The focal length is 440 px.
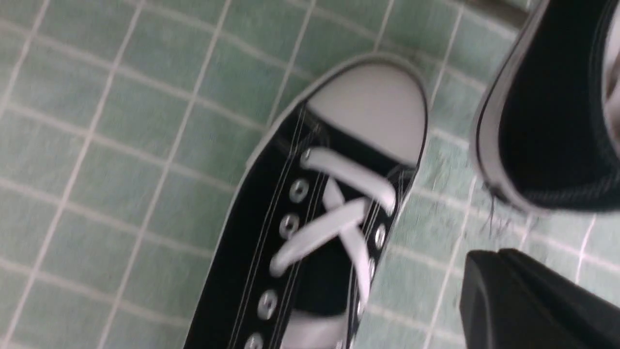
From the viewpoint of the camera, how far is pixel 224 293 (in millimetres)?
207

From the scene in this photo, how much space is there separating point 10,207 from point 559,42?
0.272 m

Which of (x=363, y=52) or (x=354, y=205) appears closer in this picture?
(x=354, y=205)

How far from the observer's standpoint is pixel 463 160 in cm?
29.4

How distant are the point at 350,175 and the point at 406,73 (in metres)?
0.067

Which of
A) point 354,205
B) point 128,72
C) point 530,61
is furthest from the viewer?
point 128,72

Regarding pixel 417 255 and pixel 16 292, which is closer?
pixel 16 292

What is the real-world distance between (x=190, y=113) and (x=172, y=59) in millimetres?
33

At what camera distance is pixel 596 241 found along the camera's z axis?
312mm

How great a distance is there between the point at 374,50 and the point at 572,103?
14.4 cm

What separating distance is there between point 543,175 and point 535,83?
3.7cm

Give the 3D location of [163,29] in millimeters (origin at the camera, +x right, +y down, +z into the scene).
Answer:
(-86, -87, 257)

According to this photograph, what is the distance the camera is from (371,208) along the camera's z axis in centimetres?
22.0

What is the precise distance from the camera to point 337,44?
0.278m

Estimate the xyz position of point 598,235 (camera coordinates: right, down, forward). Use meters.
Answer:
(0.204, 0.041, 0.312)

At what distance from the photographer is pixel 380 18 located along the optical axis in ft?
0.932

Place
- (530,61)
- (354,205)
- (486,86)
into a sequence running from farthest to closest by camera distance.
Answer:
(486,86), (354,205), (530,61)

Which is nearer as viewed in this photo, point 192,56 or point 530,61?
point 530,61

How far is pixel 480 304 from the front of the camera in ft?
0.352

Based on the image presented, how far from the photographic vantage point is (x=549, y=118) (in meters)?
0.172

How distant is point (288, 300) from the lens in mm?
193

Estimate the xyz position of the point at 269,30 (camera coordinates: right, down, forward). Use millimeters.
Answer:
(-25, -90, 270)

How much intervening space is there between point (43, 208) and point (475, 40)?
0.933 ft
